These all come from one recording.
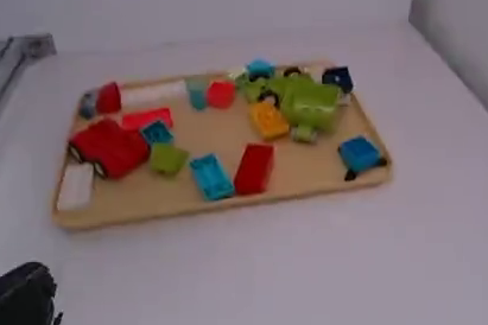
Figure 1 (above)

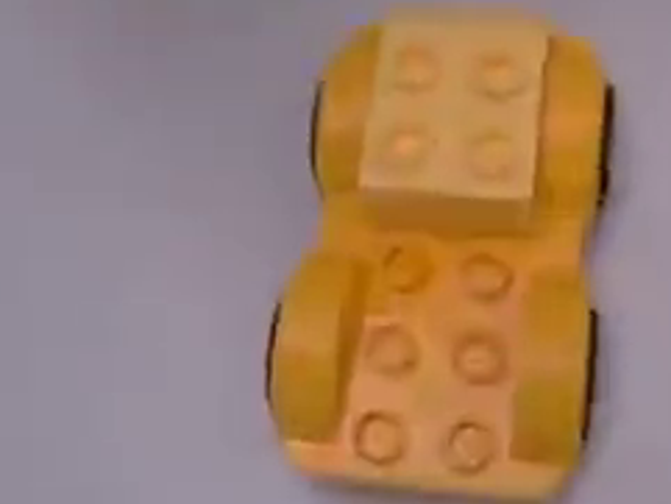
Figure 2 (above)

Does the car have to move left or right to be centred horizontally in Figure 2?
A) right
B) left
B)
